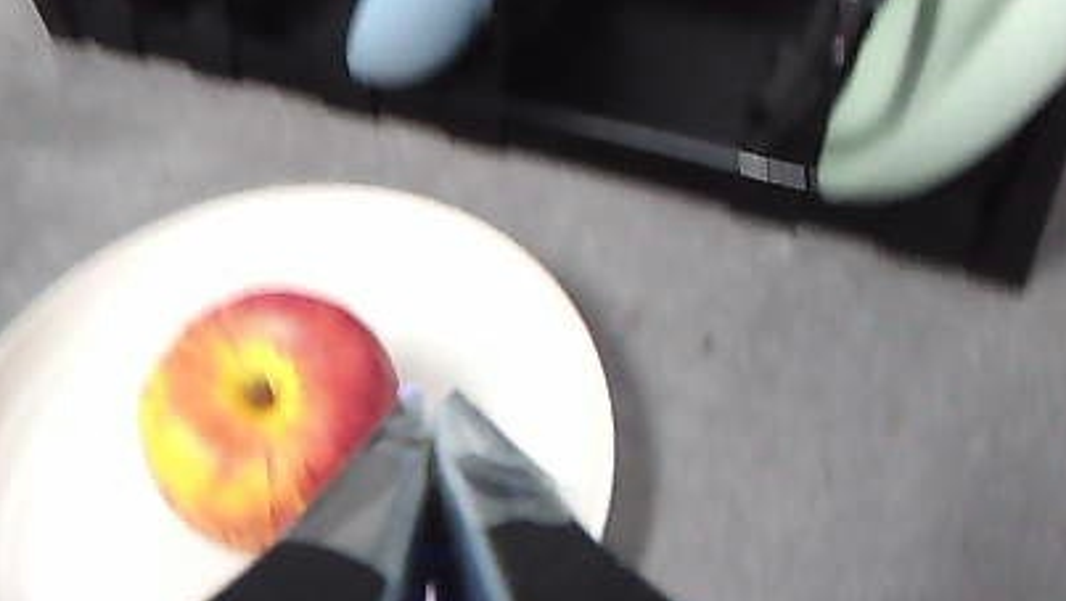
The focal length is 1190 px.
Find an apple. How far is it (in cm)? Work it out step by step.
Position in the image: (273, 387)
Endpoints: (172, 505), (339, 307)
Apparent span = √((339 − 172)² + (505 − 307)²) = 259 px
True span ≈ 6.5 cm
Distance = focal length × true span / apparent span = 1190 × 6.5 / 259 = 29.9 cm
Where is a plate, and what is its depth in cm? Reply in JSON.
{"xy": [51, 549], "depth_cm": 34.6}
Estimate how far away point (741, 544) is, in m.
0.327
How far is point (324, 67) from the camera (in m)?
0.456
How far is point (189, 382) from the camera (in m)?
0.305
